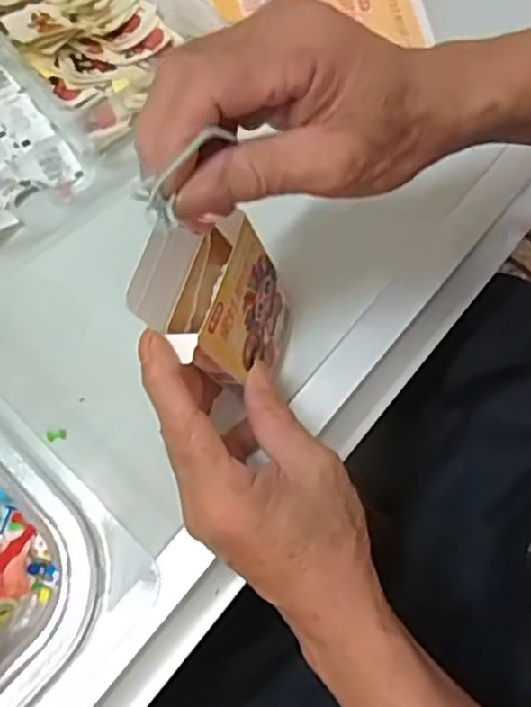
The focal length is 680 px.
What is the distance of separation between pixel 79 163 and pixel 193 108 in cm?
22.0

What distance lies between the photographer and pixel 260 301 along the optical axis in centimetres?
35.4

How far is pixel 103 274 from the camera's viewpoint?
421mm

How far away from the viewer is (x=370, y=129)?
0.254 meters

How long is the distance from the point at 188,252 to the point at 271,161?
0.070 metres

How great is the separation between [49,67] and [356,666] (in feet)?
1.301

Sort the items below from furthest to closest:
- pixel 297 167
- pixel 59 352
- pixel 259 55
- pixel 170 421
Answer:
pixel 59 352
pixel 170 421
pixel 297 167
pixel 259 55

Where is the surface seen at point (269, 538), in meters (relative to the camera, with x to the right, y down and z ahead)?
(0.001, 0.082, 0.302)

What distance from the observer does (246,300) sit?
0.339 meters

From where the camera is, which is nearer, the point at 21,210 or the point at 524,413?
the point at 21,210

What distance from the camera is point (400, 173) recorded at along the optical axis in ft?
0.912

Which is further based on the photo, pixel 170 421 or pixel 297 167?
pixel 170 421

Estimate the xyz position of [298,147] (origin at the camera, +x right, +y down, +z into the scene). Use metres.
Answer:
(0.012, -0.078, 0.257)

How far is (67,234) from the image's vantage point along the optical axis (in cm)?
42.4

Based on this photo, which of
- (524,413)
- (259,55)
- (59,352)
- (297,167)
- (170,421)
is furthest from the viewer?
(524,413)

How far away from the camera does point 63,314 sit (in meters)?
0.411

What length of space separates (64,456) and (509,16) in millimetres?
470

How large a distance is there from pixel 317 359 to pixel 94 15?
10.72 inches

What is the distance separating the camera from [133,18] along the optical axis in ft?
1.472

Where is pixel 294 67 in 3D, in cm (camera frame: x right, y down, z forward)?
(0.9, -10.0, 23.5)

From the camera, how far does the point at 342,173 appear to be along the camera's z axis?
25.9 centimetres

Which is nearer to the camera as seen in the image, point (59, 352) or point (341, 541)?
point (341, 541)

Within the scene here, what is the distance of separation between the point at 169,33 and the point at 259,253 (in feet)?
0.656
